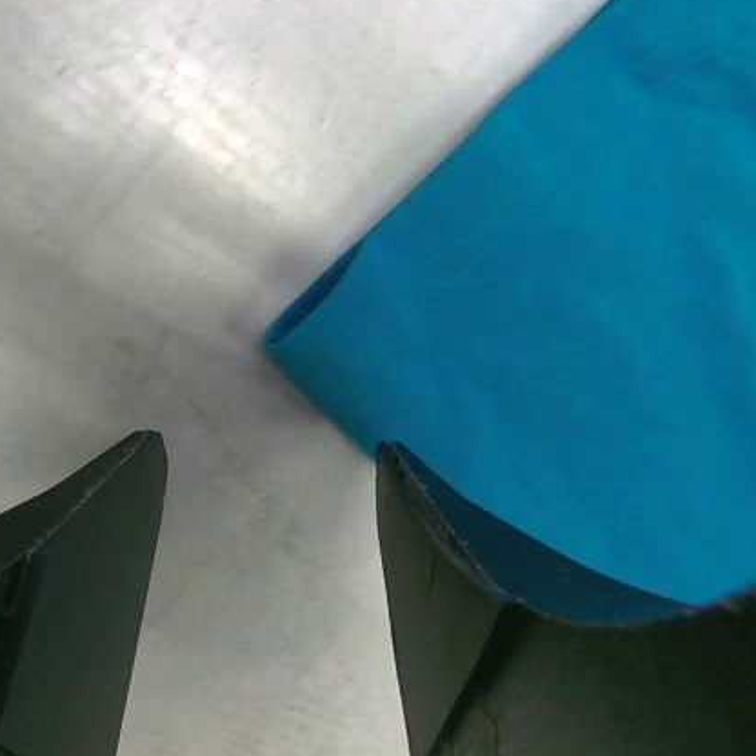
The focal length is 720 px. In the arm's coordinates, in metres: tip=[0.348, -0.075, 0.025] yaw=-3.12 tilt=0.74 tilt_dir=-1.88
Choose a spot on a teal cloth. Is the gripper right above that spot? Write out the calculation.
Teal cloth: pixel (611, 320)
Going straight down, the gripper lands at: (255, 441)
Gap right in the picture ~ 0.090 m
Gap up in the picture ~ 0.025 m
Picture right, in the arm's axes = (cos(yaw), sin(yaw)) = (cos(-3.12), sin(-3.12)) = (-1.000, -0.022)
Picture up, in the arm's axes = (-sin(yaw), cos(yaw)) = (0.022, -1.000)
Move = gap right * picture right + gap up * picture up = 0.090 * (-1.000, -0.022) + 0.025 * (0.022, -1.000) = (-0.089, -0.027) m
New position = tip + move = (0.348, -0.075) + (-0.089, -0.027) = (0.259, -0.102) m
Length of the move = sqrt((-0.089)**2 + (-0.027)**2) = 0.093 m
Lined up (within 0.02 m)? 0.093 >= 0.02, so no
